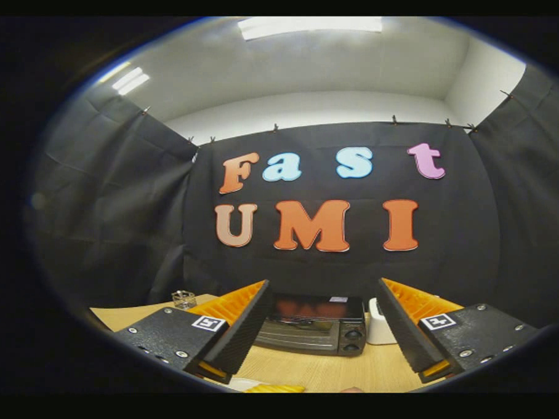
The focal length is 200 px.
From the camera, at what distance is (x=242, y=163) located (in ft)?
4.042

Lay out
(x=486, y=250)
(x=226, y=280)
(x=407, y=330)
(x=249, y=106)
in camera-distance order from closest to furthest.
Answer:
1. (x=407, y=330)
2. (x=486, y=250)
3. (x=226, y=280)
4. (x=249, y=106)

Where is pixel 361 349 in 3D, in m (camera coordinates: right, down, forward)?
(0.174, 0.404, 0.351)

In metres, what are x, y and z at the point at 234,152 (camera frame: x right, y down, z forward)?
(-0.313, -0.431, 1.281)

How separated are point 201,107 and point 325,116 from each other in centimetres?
189.8

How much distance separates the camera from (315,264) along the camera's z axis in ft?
3.067

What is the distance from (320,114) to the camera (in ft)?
6.560

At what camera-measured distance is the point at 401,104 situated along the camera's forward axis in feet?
5.823

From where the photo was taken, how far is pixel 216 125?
237.8 centimetres

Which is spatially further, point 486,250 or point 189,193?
point 189,193

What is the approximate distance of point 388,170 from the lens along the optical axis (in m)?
0.889

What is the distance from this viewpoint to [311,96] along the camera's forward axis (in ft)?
6.930

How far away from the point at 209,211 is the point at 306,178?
0.668 metres

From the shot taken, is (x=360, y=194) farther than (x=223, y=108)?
No

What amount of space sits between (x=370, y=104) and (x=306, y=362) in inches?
102.43

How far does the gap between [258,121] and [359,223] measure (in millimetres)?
1941

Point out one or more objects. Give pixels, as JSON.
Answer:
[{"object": "small wire holder", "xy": [184, 299]}, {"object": "toaster oven", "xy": [314, 328]}]

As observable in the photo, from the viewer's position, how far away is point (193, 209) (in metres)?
1.309
